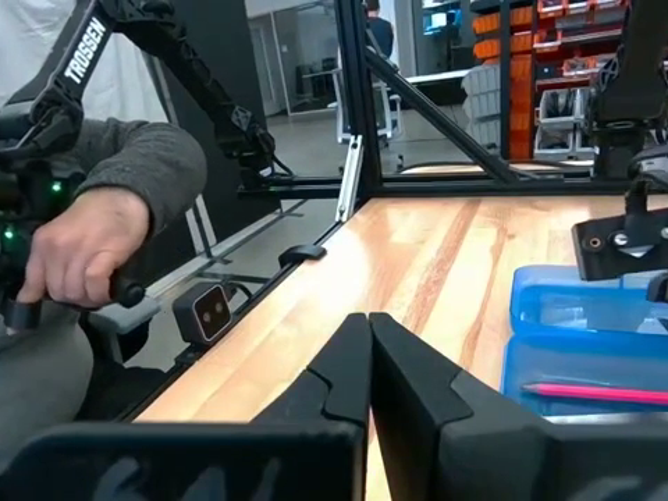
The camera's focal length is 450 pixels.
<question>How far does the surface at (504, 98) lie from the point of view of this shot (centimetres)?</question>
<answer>About 230.6 centimetres from the camera.</answer>
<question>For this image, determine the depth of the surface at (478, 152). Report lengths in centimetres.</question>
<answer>Approximately 66.3 centimetres.</answer>
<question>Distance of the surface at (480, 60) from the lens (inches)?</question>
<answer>That's 94.3 inches.</answer>
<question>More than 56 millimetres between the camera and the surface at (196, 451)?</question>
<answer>No</answer>
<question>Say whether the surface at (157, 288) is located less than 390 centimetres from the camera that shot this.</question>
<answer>Yes</answer>
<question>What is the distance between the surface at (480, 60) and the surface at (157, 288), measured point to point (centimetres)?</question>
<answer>About 206.2 centimetres.</answer>
